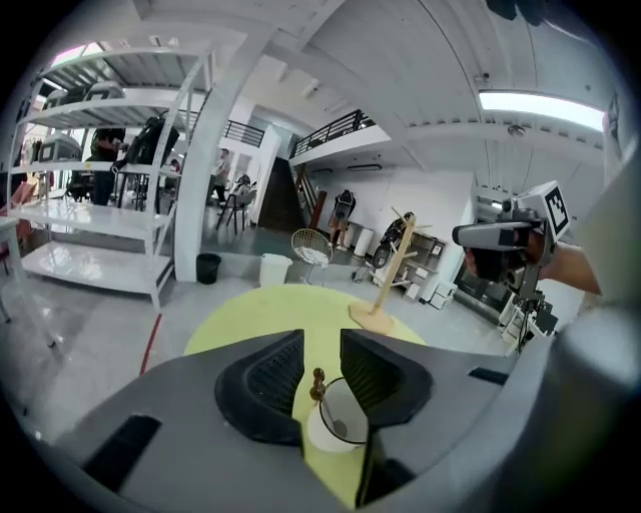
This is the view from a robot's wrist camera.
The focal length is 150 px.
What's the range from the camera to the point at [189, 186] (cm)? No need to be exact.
98 cm or so.
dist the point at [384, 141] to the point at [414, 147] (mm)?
570 mm
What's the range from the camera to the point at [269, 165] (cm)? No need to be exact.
The depth is 283 cm.
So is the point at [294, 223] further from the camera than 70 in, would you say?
yes
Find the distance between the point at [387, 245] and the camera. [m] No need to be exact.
About 2.64 m.
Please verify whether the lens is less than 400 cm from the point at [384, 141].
yes
